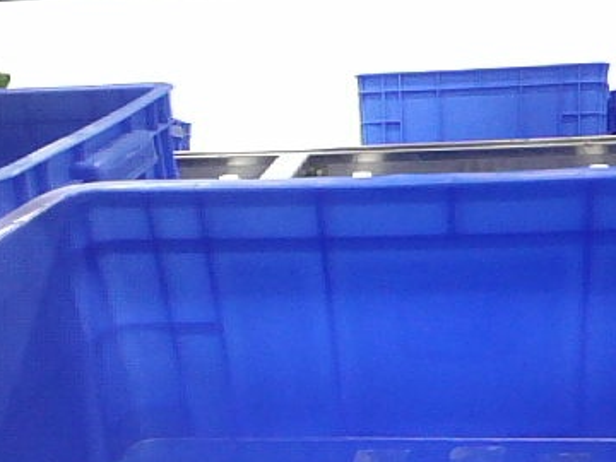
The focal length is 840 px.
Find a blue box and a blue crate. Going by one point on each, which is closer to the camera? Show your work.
Blue box: pixel (136, 408), depth ≈ 50.5 cm
Blue crate: pixel (558, 100), depth ≈ 143.6 cm
Comparison: 50.5 < 143.6
Closer to the camera: blue box
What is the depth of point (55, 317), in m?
0.435
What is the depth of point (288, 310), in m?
0.471
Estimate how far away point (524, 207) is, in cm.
43.3
